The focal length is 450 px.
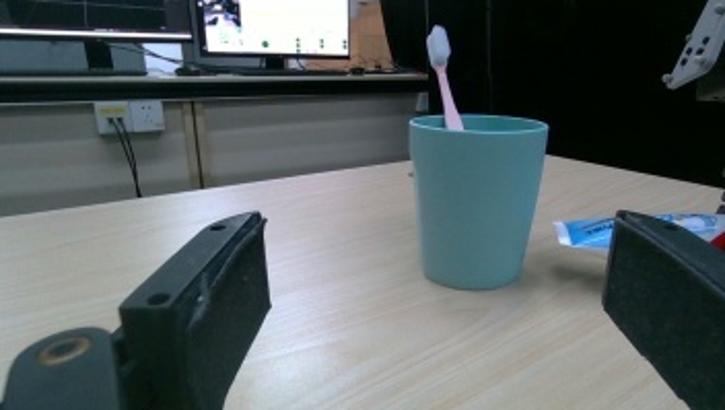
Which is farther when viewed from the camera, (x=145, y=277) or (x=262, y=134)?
(x=262, y=134)

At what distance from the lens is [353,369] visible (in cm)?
20.9

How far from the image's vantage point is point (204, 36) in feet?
5.345

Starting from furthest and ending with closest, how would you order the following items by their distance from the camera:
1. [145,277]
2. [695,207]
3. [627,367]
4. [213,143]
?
[213,143] → [695,207] → [145,277] → [627,367]

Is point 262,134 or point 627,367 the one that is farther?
point 262,134

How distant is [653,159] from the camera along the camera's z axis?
3.233 ft

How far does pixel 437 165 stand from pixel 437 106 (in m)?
1.202

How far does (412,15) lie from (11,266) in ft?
5.860

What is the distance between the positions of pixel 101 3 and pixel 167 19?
19.1cm

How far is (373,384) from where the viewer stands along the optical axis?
19.9cm

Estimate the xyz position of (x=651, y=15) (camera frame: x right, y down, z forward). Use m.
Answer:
(0.681, -0.446, 1.004)

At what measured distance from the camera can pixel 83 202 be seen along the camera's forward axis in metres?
1.275

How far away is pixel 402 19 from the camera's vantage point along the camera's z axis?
1.894 metres

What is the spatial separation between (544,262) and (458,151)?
12.6 cm

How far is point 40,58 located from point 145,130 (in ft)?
3.144

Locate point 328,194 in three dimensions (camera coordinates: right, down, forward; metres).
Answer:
(-0.035, -0.011, 0.485)

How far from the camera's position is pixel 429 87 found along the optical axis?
1.393 metres

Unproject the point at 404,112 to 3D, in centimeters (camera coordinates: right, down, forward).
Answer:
(17.3, -37.2, 179.4)

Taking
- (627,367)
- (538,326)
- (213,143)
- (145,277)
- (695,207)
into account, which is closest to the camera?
(627,367)

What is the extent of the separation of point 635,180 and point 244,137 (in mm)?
1212

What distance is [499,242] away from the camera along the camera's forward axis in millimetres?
265

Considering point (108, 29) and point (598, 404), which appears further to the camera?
point (108, 29)

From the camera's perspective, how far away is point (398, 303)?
26.5 cm
